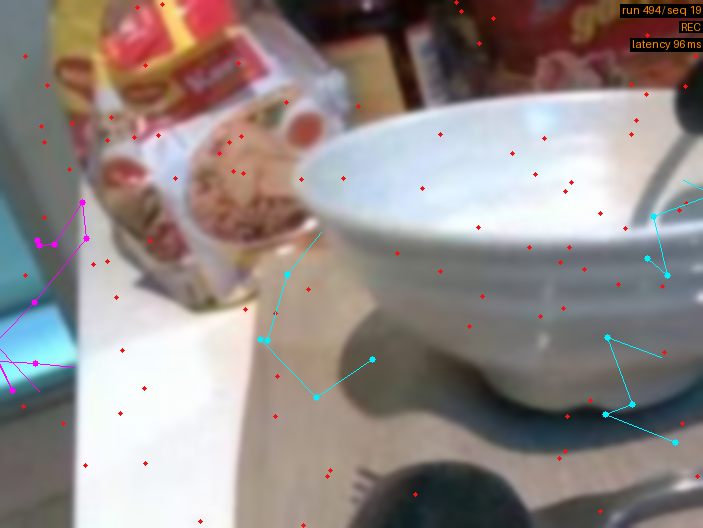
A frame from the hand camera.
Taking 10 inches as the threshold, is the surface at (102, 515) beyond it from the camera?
Yes
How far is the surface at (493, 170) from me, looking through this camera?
15.0 inches
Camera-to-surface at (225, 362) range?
17.0 inches
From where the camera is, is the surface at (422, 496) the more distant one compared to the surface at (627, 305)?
No
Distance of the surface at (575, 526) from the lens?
10.3 inches
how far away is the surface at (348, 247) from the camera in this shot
11.6 inches
